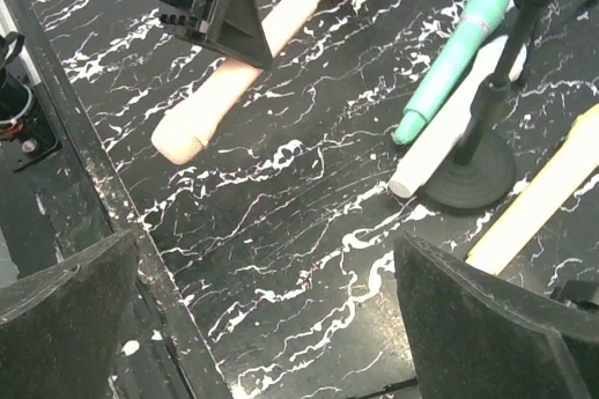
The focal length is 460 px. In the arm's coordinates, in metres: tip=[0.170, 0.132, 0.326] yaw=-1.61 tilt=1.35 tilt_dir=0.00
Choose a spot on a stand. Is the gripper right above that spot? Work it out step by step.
Stand: at (477, 177)
Going straight down, the gripper lands at: (320, 356)
Offset right in the image ≈ 0.167 m
Offset up in the image ≈ 0.167 m
Image right, in the arm's axes = (cos(yaw), sin(yaw)) = (cos(-1.61), sin(-1.61)) = (-0.039, -0.999)
Image up, in the arm's axes = (-sin(yaw), cos(yaw)) = (0.999, -0.039)
Move = offset right × image right + offset up × image up = 0.167 × (-0.039, -0.999) + 0.167 × (0.999, -0.039) = (0.160, -0.173) m
Goal = tip + move = (0.170, 0.132) + (0.160, -0.173) = (0.330, -0.041) m
Distance to move = √(0.160² + (-0.173)²) = 0.236 m
Lined up (within 0.02 m)? 0.236 ≥ 0.02, so no
